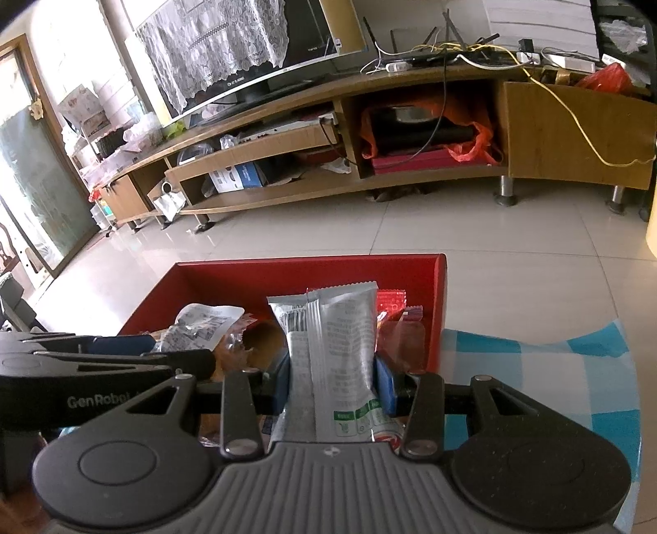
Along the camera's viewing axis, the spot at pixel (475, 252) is 65 cm out.
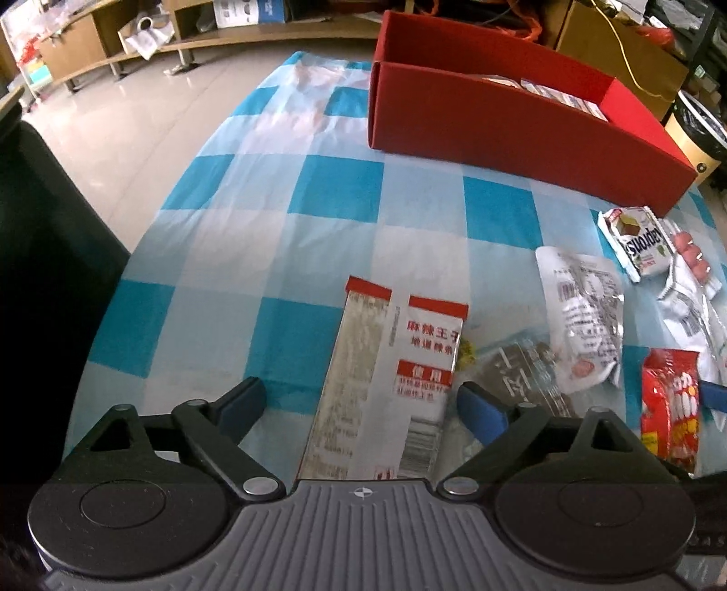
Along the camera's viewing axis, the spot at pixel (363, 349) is 16 cm out.
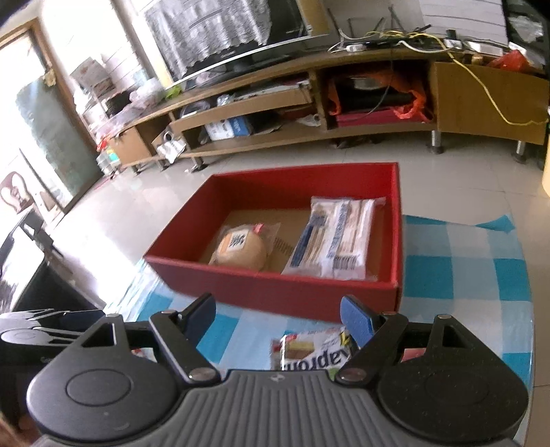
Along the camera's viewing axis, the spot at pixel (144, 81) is 126 cm out.
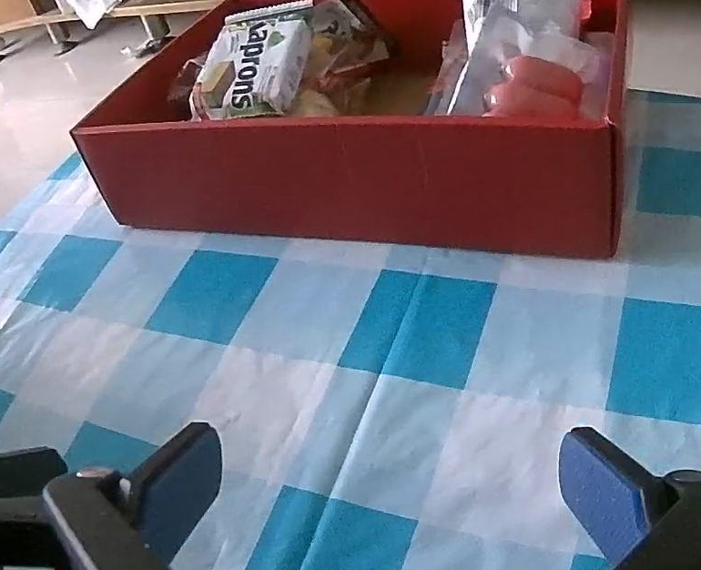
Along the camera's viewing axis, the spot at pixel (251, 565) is 23 cm out.
